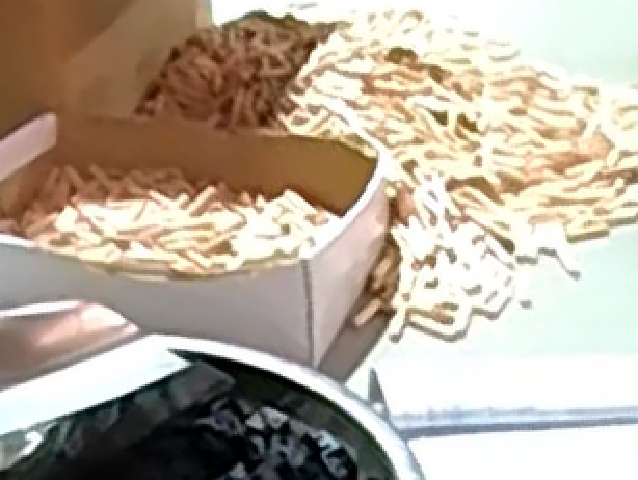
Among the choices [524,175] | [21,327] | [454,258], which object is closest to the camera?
[21,327]

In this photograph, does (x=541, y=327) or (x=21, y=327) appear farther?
(x=541, y=327)

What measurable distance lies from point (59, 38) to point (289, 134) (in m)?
0.162

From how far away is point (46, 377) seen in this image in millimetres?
615

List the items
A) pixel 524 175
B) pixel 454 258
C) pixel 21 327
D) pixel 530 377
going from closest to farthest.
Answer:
pixel 21 327
pixel 530 377
pixel 454 258
pixel 524 175

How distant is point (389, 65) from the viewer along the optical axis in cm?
100.0

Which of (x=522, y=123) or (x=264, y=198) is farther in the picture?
(x=522, y=123)

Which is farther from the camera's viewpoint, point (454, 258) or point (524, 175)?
point (524, 175)

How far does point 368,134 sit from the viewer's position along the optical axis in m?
0.907

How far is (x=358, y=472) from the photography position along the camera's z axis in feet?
1.916

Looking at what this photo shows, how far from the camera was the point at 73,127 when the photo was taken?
928 millimetres

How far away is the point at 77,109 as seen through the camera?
36.74 inches

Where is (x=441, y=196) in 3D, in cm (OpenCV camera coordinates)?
(7.6, -2.7, 88.9)

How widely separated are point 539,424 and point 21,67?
1.394ft

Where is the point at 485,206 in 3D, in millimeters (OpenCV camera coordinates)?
(103, -21, 894)

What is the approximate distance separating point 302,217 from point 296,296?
0.139m

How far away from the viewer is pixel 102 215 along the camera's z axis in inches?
33.20

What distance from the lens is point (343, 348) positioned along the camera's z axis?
77.3 centimetres

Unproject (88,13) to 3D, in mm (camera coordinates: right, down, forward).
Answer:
(-153, -150, 924)

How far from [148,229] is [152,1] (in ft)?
0.834

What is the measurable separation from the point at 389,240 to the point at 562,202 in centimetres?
13.3

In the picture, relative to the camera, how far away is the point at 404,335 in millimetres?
786

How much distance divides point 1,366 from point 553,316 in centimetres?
33.7
